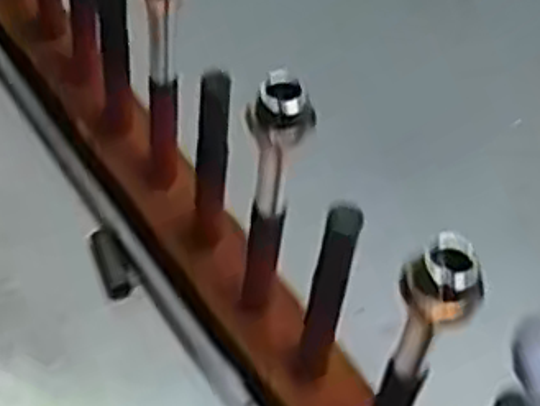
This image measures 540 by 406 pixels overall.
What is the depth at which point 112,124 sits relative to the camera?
0.599 metres

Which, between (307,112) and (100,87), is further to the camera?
(100,87)

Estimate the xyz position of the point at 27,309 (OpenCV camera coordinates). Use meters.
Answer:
(-0.135, 0.059, 0.524)

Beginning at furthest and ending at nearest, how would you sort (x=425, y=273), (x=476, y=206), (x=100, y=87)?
(x=476, y=206), (x=100, y=87), (x=425, y=273)

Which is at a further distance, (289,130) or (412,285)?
(289,130)

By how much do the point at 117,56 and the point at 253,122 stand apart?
0.204m

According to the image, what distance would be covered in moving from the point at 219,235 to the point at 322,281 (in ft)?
0.356

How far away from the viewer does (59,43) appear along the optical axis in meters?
0.640

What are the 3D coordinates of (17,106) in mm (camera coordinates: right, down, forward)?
(-174, -66, 643)

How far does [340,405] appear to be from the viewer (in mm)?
486

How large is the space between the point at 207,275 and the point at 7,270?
117mm

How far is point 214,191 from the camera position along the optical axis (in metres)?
0.509

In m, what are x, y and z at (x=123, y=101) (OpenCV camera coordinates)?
(-0.092, -0.064, 0.592)

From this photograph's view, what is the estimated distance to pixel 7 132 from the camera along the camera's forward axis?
0.629m

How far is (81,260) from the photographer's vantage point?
1.800 feet

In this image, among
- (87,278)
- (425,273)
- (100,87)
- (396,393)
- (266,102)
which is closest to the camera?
(425,273)

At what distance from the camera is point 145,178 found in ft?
1.882

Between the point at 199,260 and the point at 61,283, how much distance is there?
3.11 inches

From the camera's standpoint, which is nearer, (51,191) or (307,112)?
(307,112)

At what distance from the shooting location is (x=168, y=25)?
0.457 m

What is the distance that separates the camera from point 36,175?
60.0cm

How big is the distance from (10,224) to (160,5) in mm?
189

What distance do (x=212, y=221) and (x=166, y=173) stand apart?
5.8 cm
